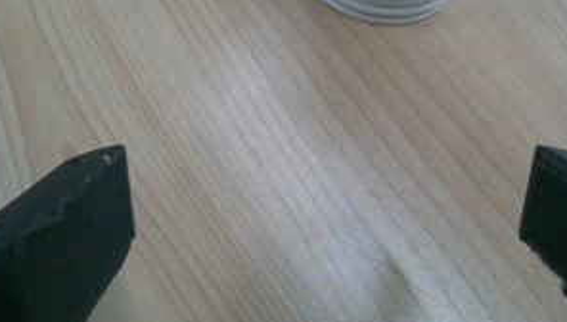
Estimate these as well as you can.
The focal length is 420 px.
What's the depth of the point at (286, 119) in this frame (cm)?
15.7 centimeters.

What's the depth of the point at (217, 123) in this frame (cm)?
15.5 centimeters.

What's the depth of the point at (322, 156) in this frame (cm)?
15.2 centimeters.

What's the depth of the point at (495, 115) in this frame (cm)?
16.5 centimeters.

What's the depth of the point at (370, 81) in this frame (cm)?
16.8 centimeters.

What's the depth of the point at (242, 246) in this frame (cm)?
13.7 centimeters.

